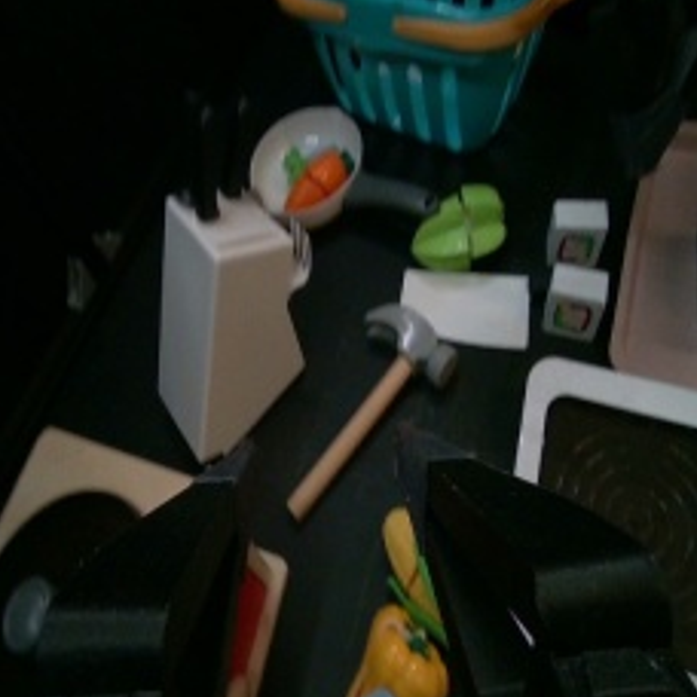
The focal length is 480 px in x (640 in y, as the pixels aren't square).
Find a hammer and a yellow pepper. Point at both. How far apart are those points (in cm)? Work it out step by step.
Hammer: pixel (417, 340), depth ≈ 35.5 cm
Yellow pepper: pixel (398, 658), depth ≈ 25.9 cm
Offset in the image plane ≈ 13.9 cm
Depth offset = 35.5 - 25.9 = 9.6 cm
Total distance = sqrt(offset in the image plane^2 + depth offset^2) = sqrt(13.9^2 + 9.6^2) = 16.9 cm
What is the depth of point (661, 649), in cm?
7.1
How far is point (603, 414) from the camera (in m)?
0.299
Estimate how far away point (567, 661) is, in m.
0.070
